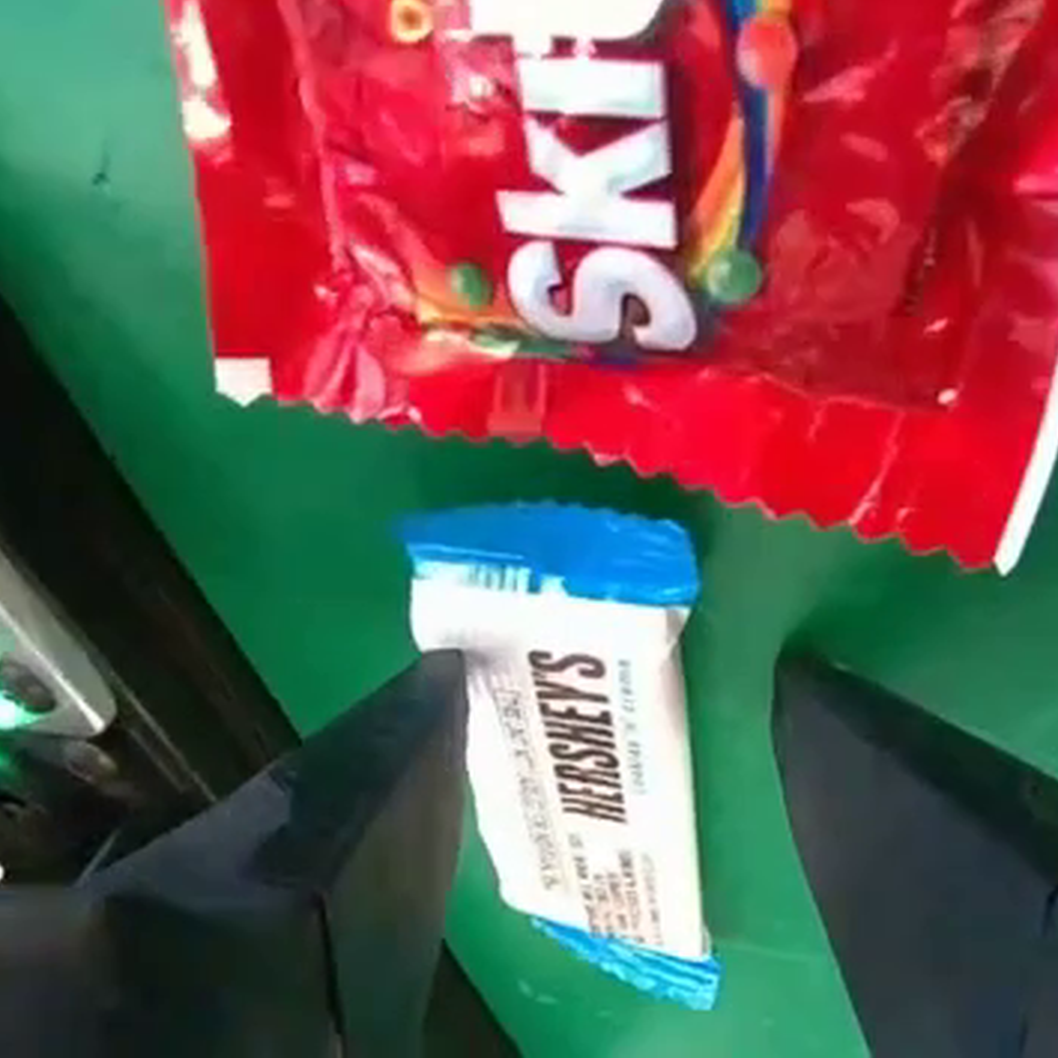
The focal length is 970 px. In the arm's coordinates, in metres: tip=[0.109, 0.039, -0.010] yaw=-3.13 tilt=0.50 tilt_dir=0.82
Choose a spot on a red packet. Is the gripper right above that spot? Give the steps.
Red packet: at (664, 225)
Where the gripper would land: (640, 687)
Gap right in the image ~ 0.000 m
Gap up in the image ~ 0.057 m
Image right, in the arm's axes = (cos(yaw), sin(yaw)) = (cos(-3.13), sin(-3.13)) = (-1.000, -0.012)
Image up, in the arm's axes = (-sin(yaw), cos(yaw)) = (0.012, -1.000)
Move = gap right * image right + gap up * image up = 0.000 * (-1.000, -0.012) + 0.057 * (0.012, -1.000) = (0.001, -0.057) m
Goal = tip + move = (0.109, 0.039) + (0.001, -0.057) = (0.110, -0.018) m
Distance to move = sqrt(0.001**2 + (-0.057)**2) = 0.057 m
Lined up (within 0.02 m)? 0.057 >= 0.02, so no
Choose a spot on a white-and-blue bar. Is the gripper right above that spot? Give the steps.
White-and-blue bar: at (578, 766)
Where the gripper would land: (640, 687)
Gap right in the image ~ -0.007 m
Gap up in the image ~ -0.017 m
Image right, in the arm's axes = (cos(yaw), sin(yaw)) = (cos(-3.13), sin(-3.13)) = (-1.000, -0.012)
Image up, in the arm's axes = (-sin(yaw), cos(yaw)) = (0.012, -1.000)
Move = gap right * image right + gap up * image up = -0.007 * (-1.000, -0.012) + (-0.017) * (0.012, -1.000) = (0.007, 0.017) m
Goal = tip + move = (0.109, 0.039) + (0.007, 0.017) = (0.116, 0.056) m
Distance to move = sqrt(0.007**2 + 0.017**2) = 0.018 m
Lined up (within 0.02 m)? 0.018 < 0.02, so yes
